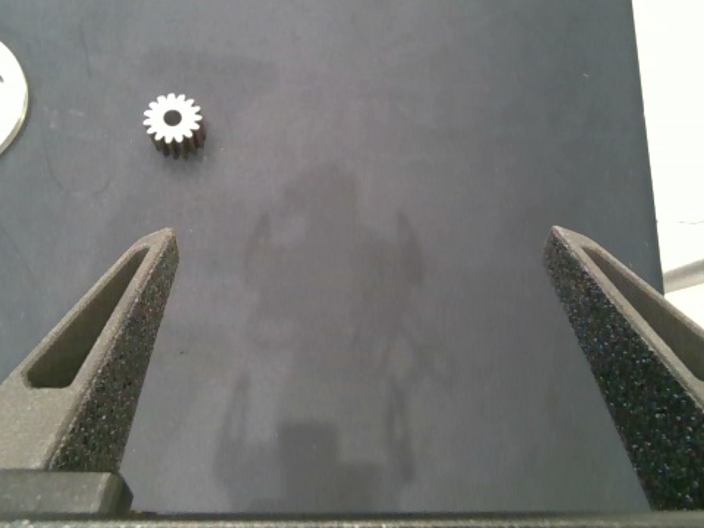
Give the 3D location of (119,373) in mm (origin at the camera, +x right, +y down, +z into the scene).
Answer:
(-43, 20, 85)

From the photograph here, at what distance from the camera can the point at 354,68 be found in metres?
0.414

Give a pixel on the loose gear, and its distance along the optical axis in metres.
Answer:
(175, 121), 0.357 metres

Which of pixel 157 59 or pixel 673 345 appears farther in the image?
pixel 157 59

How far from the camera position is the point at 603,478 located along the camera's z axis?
1.151 feet

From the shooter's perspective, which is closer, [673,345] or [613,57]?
[673,345]

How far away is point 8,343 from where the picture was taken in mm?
315

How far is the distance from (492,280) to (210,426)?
23.5cm

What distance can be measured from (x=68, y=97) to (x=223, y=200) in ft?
0.514

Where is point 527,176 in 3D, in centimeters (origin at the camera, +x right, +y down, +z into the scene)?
(14.5, -7.3, 40.8)

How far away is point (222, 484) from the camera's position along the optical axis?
0.313 meters

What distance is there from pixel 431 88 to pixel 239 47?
170 mm

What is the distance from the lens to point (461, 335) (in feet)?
1.194

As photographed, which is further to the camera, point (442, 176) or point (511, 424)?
point (442, 176)

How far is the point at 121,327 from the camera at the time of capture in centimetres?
8.7

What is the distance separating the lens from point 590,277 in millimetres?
108

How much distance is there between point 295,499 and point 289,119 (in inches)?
11.35

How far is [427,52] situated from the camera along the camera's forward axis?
1.405 feet
